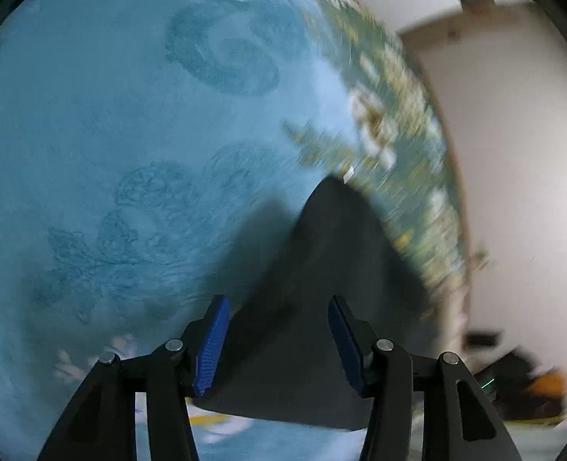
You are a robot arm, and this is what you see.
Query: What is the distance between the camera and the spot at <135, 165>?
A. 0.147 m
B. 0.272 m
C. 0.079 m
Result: A.
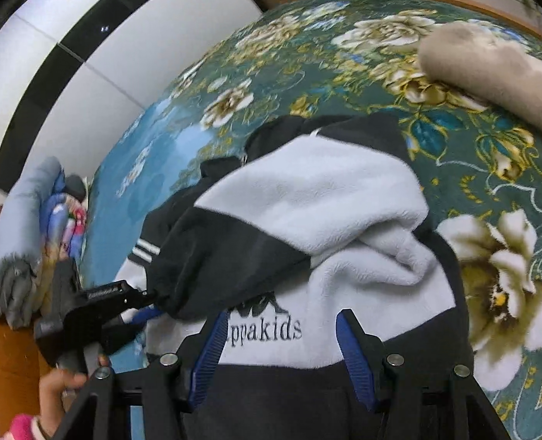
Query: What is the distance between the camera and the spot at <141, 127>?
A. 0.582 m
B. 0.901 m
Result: B.
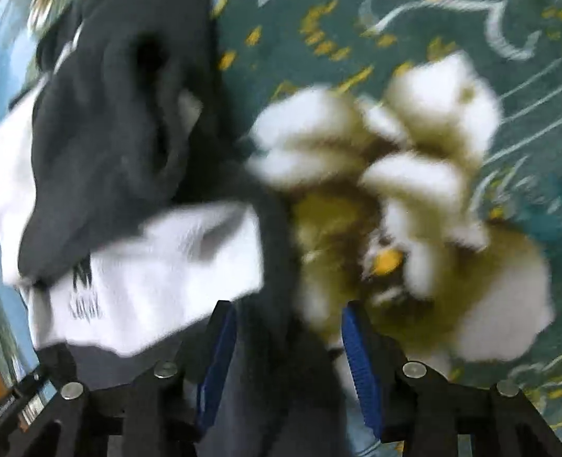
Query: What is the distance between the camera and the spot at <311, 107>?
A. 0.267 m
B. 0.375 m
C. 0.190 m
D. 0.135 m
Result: D.
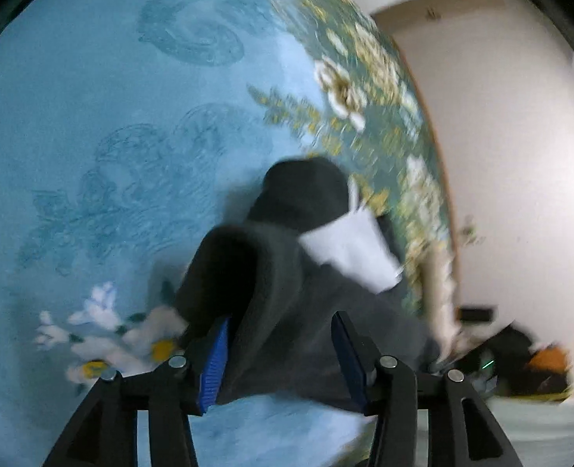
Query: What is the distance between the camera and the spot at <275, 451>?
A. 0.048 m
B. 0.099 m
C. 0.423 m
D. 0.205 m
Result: D.
